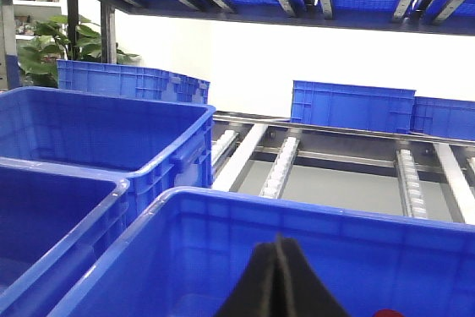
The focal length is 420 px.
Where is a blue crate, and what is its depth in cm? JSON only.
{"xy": [367, 108], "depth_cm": 148.2}
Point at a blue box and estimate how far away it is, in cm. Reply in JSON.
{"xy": [465, 282], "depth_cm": 47.5}
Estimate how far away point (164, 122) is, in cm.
84.4
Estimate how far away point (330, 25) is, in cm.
205.9
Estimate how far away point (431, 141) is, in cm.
111.2
